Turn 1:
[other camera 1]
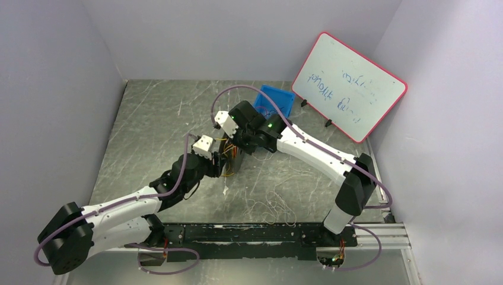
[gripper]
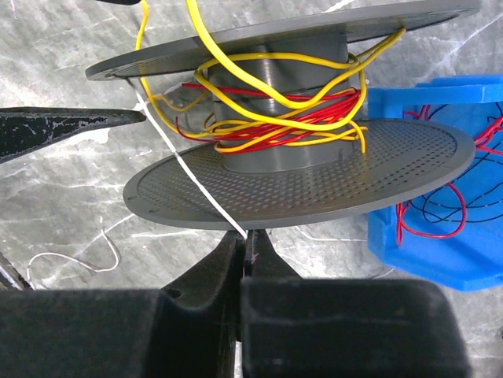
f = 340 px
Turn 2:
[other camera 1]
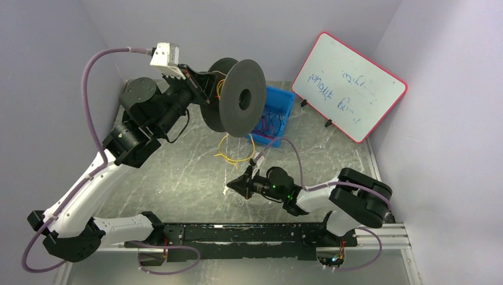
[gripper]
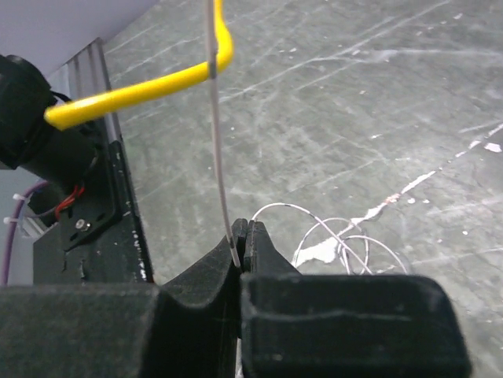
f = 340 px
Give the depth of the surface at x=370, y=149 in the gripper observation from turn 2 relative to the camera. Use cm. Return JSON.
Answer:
{"result_cm": 24.7}
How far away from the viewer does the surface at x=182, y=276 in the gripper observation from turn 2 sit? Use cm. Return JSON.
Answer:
{"result_cm": 8.7}
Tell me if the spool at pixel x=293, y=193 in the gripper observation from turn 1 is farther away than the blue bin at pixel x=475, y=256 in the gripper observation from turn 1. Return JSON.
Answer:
{"result": false}
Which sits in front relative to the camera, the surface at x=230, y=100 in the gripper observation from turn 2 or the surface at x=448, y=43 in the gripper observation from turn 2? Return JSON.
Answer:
{"result": "surface at x=448, y=43 in the gripper observation from turn 2"}
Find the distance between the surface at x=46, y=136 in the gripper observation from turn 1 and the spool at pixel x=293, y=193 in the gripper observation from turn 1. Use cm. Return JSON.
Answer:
{"result_cm": 9.5}
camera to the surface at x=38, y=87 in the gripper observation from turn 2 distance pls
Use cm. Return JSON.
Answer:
{"result_cm": 30.8}
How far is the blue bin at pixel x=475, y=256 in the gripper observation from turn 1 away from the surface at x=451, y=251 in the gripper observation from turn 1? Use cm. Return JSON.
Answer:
{"result_cm": 1.8}
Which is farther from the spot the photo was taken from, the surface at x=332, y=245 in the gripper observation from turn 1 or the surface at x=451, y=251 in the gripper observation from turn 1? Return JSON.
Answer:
{"result": "surface at x=332, y=245 in the gripper observation from turn 1"}
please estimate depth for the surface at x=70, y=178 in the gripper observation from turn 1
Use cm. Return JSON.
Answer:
{"result_cm": 29.6}
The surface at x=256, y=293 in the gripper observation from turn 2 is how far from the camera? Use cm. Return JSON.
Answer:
{"result_cm": 3.3}
